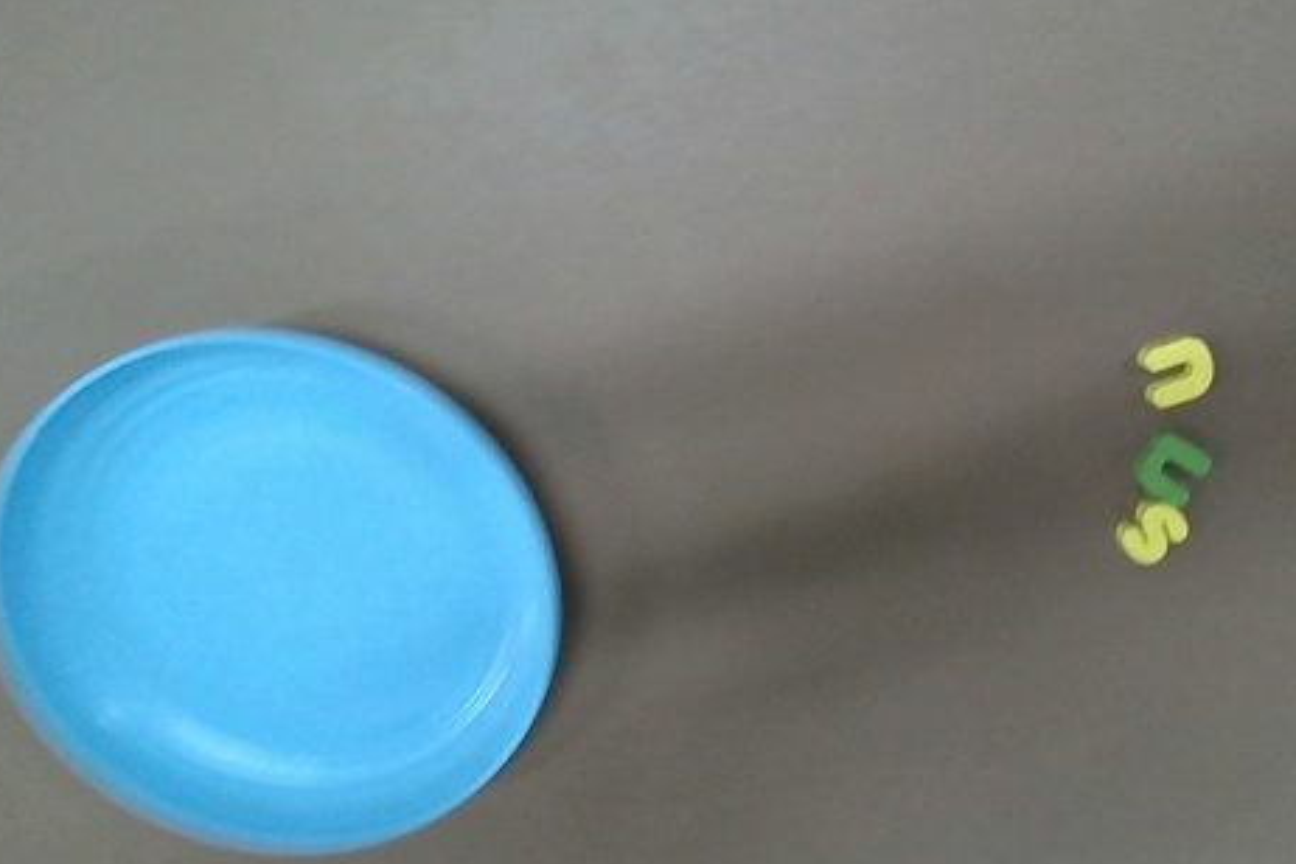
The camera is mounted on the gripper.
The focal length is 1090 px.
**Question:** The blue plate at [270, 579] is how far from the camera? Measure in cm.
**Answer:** 40.1 centimeters.

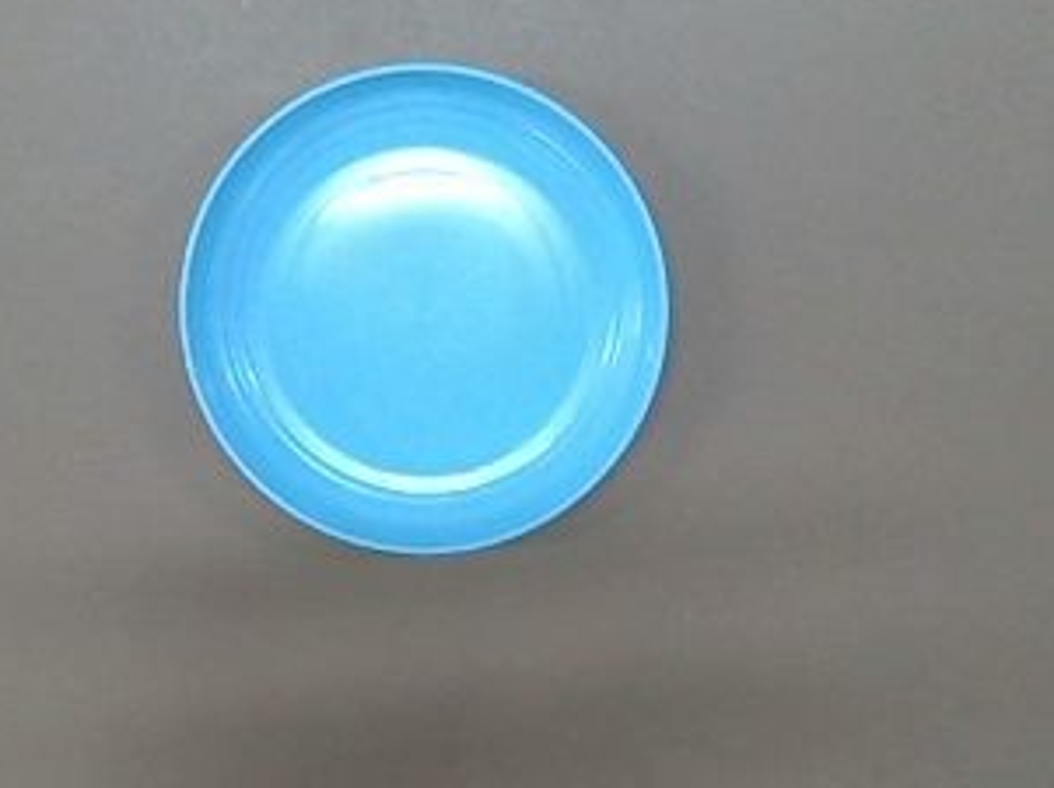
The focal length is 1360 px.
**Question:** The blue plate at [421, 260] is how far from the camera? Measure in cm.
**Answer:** 56.4 centimeters.

